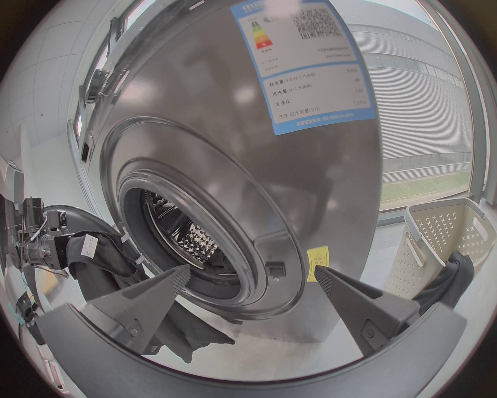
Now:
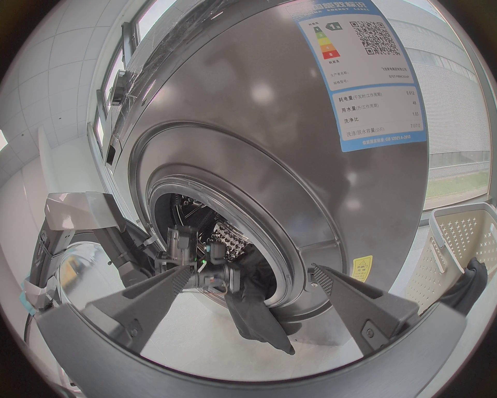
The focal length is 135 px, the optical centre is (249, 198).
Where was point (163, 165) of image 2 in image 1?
[130, 160]
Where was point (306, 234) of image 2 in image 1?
[258, 225]
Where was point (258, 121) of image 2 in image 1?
[203, 114]
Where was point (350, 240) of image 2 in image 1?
[301, 230]
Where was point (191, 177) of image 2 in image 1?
[153, 172]
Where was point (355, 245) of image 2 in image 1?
[305, 235]
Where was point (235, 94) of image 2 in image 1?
[185, 91]
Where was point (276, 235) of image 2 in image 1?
[231, 227]
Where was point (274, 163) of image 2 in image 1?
[218, 154]
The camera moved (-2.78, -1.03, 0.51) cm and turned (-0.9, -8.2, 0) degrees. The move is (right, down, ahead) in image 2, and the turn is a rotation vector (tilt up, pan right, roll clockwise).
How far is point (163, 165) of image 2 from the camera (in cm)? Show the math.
Same point in image 1: (130, 160)
Lens distortion: too large to triangulate
Estimated depth ~ 16.7 cm
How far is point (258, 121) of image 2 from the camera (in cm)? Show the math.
Same point in image 1: (203, 114)
Lens distortion: too large to triangulate
Estimated depth ~ 8.5 cm
